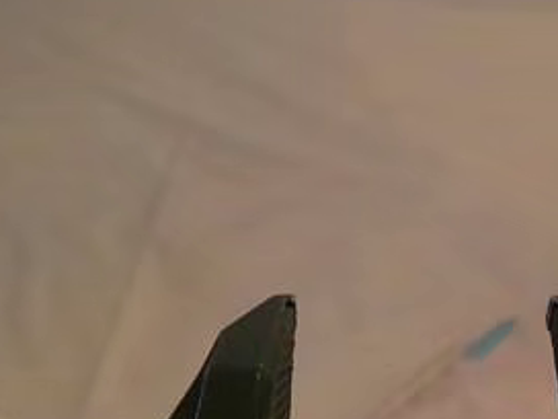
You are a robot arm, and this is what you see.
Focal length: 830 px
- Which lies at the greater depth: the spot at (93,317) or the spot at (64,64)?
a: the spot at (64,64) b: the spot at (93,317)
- a
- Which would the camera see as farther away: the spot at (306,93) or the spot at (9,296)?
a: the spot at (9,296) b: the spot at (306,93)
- b
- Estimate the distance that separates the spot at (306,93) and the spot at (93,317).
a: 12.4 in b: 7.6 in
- a
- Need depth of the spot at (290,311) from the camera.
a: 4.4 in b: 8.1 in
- a
